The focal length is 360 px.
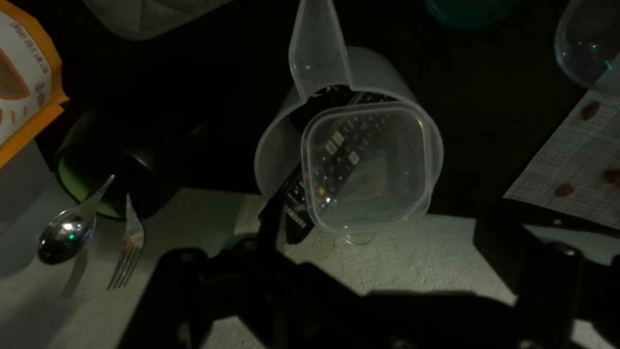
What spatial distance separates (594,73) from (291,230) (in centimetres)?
27.6

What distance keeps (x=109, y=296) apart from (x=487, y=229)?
324mm

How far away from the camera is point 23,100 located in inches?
12.37

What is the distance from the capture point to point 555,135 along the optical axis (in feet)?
1.150

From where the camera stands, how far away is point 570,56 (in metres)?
0.278

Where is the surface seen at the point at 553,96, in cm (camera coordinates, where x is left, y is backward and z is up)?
(-22.1, -32.7, 7.3)

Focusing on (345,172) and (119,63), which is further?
(119,63)

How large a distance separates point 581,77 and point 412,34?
0.447 feet

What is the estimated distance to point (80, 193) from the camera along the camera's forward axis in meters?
0.313

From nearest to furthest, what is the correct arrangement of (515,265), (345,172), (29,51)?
(515,265) → (345,172) → (29,51)

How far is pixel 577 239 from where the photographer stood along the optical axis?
1.365 feet

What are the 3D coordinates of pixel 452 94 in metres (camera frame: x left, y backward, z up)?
(-0.131, -0.335, 0.076)

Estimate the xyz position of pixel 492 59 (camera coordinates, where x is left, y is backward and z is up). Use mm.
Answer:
(-157, -311, 102)

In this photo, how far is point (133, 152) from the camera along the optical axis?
0.278 metres

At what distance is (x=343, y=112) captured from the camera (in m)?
0.238

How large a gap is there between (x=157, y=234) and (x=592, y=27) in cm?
43.9

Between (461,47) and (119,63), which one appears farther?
(119,63)

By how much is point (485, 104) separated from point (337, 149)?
163mm

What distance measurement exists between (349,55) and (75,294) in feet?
1.050

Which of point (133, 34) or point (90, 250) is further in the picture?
point (90, 250)

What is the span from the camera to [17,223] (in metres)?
0.384

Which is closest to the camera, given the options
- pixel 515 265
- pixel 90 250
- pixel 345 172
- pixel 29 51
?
pixel 515 265

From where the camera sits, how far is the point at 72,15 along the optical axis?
0.317 m
